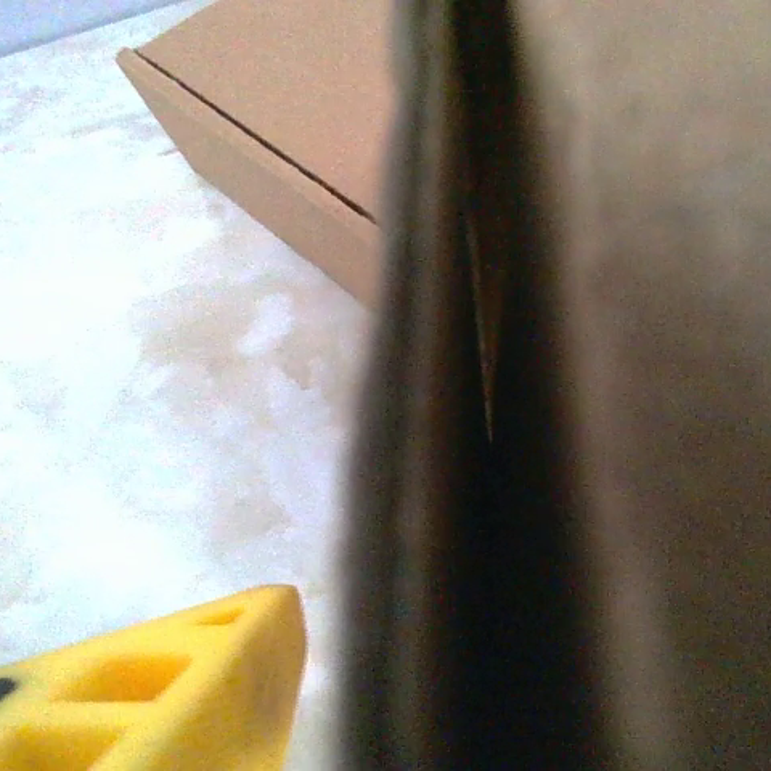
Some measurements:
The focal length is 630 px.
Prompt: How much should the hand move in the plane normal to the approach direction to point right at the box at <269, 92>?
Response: 64mm to the left, then 70mm up

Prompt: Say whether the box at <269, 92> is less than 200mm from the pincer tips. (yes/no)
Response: yes

